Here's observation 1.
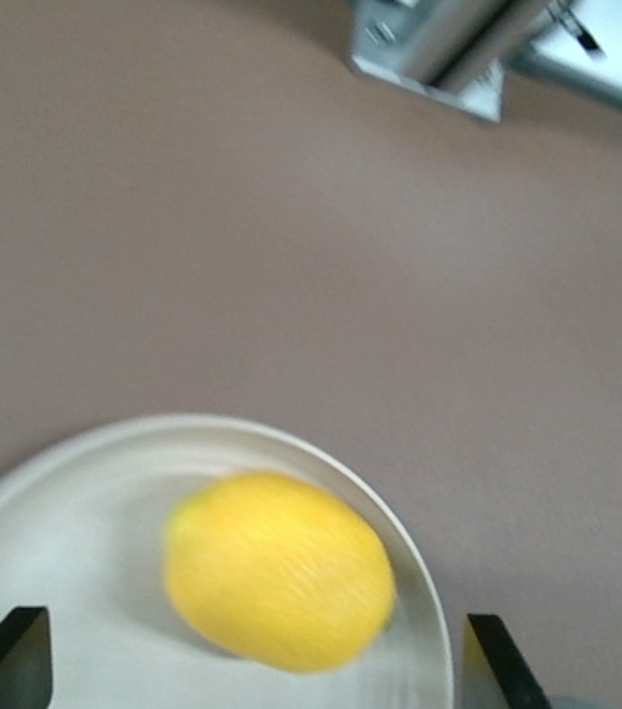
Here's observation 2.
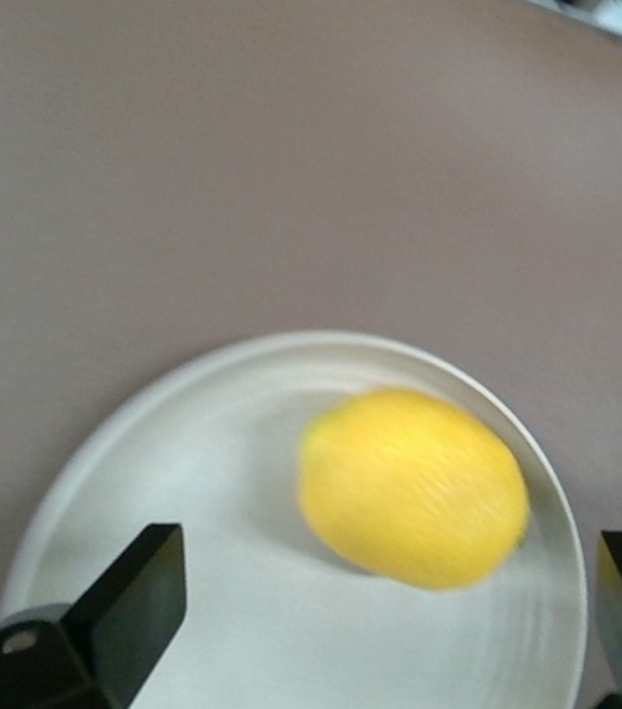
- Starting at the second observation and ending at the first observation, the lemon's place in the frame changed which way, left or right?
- Left.
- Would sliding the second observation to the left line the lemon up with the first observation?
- Yes.
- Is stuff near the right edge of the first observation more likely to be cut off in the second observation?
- Yes.
